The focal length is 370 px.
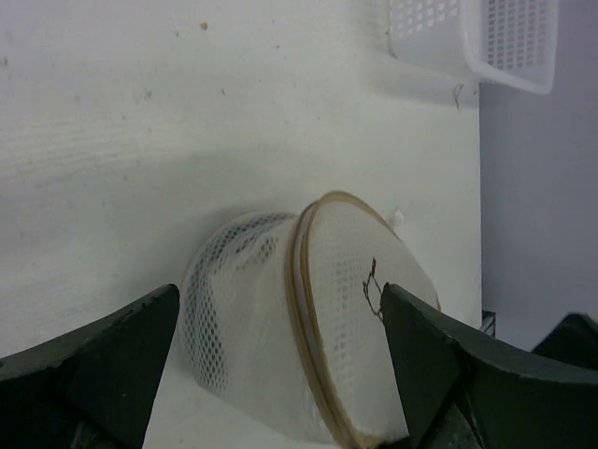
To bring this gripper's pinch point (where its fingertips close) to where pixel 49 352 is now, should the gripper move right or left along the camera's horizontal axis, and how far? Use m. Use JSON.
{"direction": "left", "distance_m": 0.048}

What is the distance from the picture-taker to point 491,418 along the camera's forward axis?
0.068 m

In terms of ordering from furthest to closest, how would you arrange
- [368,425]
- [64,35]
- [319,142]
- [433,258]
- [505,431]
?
[433,258], [319,142], [64,35], [368,425], [505,431]

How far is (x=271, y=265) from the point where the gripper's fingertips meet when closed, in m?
0.060

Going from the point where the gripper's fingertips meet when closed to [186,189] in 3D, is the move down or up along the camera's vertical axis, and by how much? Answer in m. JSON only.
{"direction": "up", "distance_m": 0.052}

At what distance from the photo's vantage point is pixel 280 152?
322 mm

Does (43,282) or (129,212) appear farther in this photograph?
(129,212)

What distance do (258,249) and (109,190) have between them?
0.100 m

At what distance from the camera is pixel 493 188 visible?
699 millimetres

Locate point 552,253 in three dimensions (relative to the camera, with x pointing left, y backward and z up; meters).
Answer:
(-0.453, -0.660, -0.047)

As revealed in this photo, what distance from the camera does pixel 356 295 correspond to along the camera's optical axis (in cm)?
20.3

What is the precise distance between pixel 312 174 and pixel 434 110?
0.267m

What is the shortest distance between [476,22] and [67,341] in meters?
0.713

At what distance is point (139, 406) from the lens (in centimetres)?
10.8

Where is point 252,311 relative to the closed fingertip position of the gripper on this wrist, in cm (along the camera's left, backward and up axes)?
(2.2, -6.3, -2.4)

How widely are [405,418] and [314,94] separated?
0.298 metres

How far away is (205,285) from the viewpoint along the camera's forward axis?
0.251m

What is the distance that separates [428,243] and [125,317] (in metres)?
0.492

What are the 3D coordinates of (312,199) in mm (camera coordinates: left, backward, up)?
(-7, -356, 27)

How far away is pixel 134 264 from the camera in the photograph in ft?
0.789

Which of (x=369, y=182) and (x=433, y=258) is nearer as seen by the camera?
(x=369, y=182)

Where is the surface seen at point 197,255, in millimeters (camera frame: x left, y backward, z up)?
(80, -271, -21)

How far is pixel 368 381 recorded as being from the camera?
0.187 metres

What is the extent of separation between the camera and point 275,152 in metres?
0.318

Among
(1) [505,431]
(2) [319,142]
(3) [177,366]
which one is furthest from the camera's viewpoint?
(2) [319,142]

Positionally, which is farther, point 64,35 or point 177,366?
point 177,366

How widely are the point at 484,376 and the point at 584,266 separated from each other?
2.381 feet
